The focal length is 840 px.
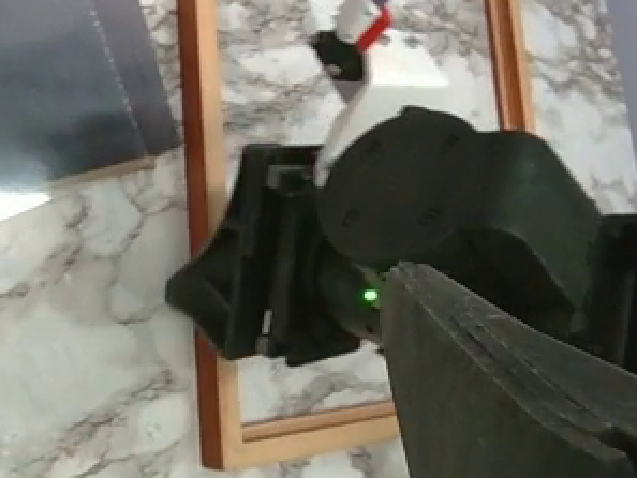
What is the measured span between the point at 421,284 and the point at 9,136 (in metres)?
0.310

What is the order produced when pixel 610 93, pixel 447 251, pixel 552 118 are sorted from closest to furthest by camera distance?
pixel 447 251 → pixel 552 118 → pixel 610 93

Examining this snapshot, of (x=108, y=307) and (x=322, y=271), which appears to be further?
(x=108, y=307)

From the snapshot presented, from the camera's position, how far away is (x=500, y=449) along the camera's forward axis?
101 mm

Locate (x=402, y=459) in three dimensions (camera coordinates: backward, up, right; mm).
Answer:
(-569, -143, 52)

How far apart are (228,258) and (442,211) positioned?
167 millimetres

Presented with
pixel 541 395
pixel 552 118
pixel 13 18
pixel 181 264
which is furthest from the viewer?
pixel 552 118

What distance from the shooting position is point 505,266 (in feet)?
0.856

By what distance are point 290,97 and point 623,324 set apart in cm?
29.2

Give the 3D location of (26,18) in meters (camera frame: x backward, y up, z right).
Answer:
(-0.404, 0.112, -0.147)

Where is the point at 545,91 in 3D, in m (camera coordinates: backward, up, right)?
(-0.753, 0.129, 0.194)

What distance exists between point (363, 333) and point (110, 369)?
14.4 centimetres

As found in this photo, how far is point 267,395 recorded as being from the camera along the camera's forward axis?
49.6cm

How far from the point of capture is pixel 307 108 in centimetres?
54.5

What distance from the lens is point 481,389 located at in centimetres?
10.6

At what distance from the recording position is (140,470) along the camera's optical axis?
431 millimetres

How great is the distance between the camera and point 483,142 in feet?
0.854

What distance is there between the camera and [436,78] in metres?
0.368

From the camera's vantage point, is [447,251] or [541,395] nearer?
[541,395]

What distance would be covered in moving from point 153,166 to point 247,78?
9.4cm

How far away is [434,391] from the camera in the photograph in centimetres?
12.5

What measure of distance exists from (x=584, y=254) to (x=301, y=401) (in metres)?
0.264

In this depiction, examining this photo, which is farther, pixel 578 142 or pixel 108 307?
pixel 578 142
